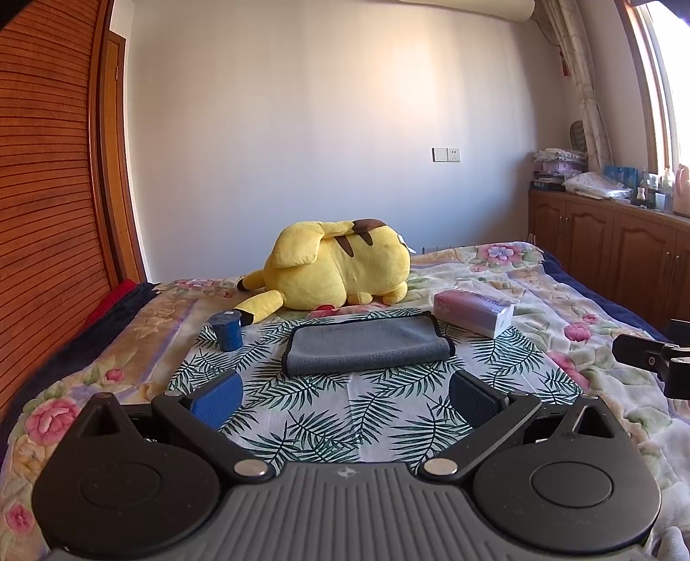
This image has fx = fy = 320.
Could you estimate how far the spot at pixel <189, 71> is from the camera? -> 133.9 centimetres
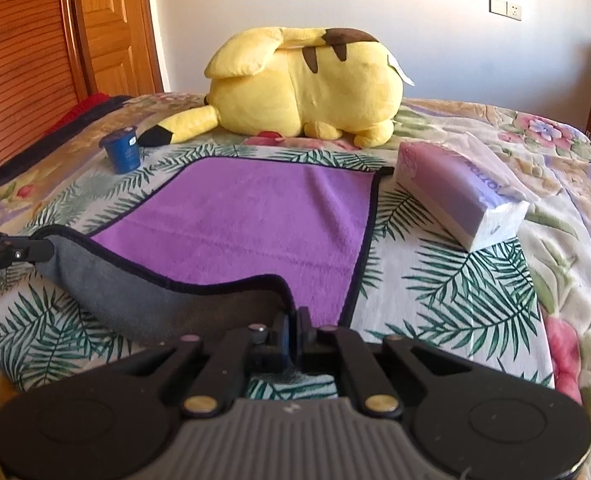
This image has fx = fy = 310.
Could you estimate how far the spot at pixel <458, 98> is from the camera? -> 122.8 centimetres
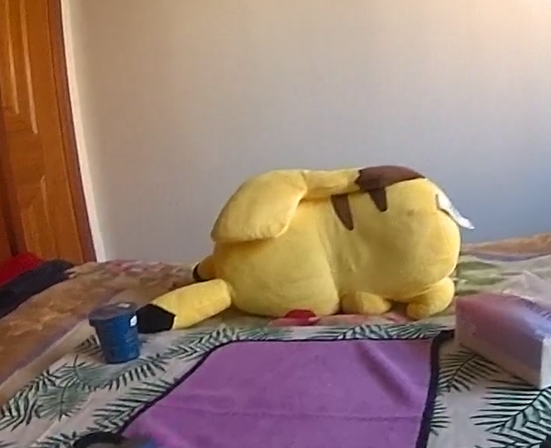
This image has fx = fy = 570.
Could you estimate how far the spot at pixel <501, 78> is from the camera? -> 162.1 centimetres
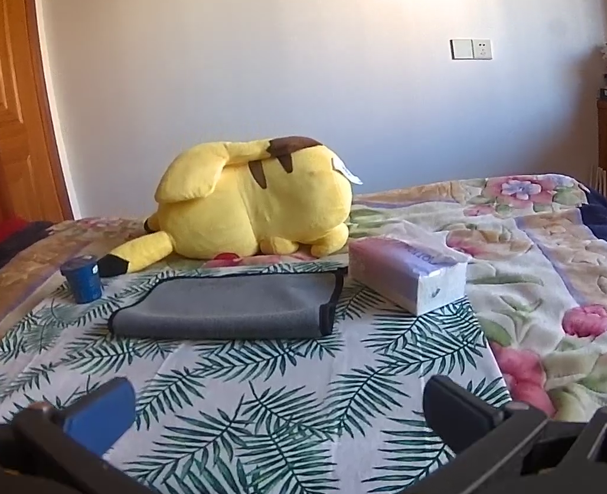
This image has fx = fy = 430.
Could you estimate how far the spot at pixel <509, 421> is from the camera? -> 7.9 centimetres
